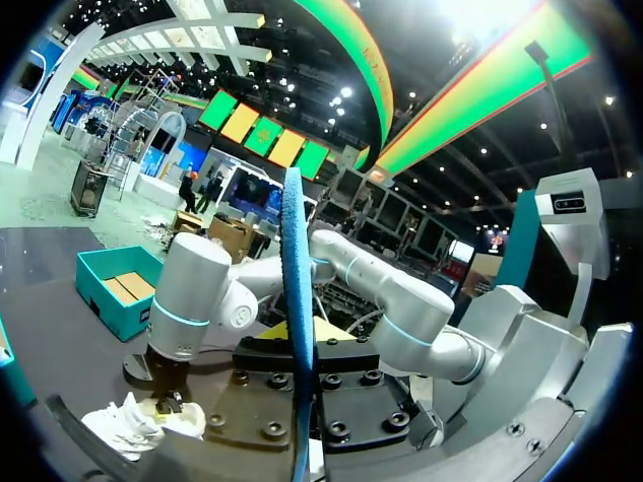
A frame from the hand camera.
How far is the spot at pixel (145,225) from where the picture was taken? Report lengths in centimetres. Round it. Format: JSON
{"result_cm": 287}

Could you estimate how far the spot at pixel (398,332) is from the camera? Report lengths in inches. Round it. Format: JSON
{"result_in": 13}

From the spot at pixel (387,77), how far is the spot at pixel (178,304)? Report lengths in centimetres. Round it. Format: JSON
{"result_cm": 537}

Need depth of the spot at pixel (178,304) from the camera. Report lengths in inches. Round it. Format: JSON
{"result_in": 9}

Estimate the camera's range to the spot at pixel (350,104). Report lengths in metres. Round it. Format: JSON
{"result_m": 4.95}

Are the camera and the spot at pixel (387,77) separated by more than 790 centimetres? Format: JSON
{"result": false}

